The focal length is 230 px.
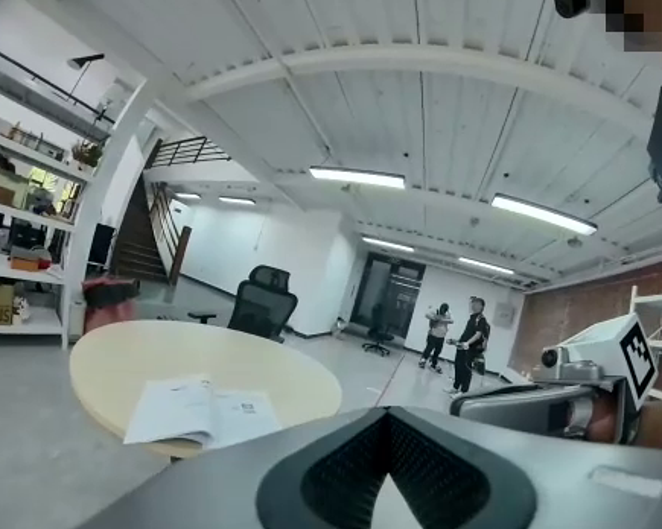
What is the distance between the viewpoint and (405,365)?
4237 millimetres

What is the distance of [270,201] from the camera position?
5552mm

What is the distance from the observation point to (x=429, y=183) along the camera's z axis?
2.91 m

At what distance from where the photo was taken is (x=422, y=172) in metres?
2.76

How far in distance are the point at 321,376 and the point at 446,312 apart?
13.721 feet

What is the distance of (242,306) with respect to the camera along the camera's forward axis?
71.59 inches

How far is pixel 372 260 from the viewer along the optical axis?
5.26 m

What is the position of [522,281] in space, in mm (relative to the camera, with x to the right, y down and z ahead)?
(4296, 268, 4086)

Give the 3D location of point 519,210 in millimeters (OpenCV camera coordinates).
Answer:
(1946, -652, 1934)

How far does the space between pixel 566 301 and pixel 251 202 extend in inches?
279.97

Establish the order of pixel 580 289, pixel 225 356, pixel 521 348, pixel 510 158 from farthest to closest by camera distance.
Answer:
pixel 521 348 > pixel 580 289 > pixel 510 158 > pixel 225 356

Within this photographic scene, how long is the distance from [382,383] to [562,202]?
3.42 m

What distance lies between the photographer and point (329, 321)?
5.30 metres

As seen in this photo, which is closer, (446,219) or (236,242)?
(446,219)

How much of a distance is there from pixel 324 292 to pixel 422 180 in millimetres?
2996

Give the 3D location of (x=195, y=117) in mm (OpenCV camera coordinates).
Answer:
(-1816, -1940, 2719)

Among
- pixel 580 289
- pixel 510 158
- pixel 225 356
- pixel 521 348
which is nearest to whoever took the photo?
pixel 225 356

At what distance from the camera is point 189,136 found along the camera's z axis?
598.0 centimetres

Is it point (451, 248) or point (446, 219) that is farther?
point (451, 248)

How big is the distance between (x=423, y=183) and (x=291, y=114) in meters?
1.89

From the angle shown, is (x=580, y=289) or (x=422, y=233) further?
(x=422, y=233)

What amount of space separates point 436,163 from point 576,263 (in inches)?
137.38

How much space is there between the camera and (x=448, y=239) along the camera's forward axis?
4543 mm
